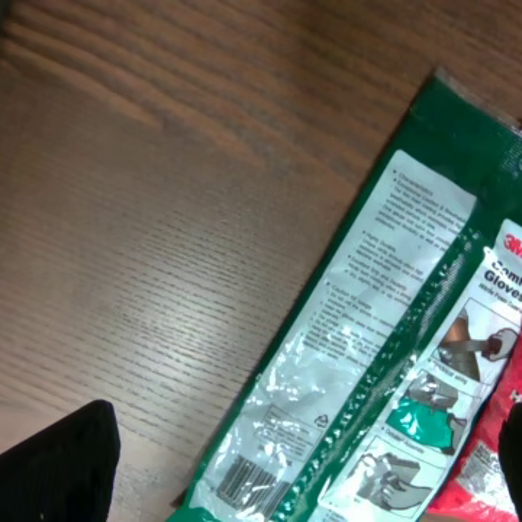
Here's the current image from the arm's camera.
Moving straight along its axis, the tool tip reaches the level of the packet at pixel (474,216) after 6.5 inches.
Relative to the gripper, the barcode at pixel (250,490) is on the left.
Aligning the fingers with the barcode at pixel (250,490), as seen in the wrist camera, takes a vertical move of 6.8 inches down.
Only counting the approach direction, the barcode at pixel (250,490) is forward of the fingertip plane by 4.7 inches.
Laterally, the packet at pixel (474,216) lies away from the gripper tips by 3.5 inches right.
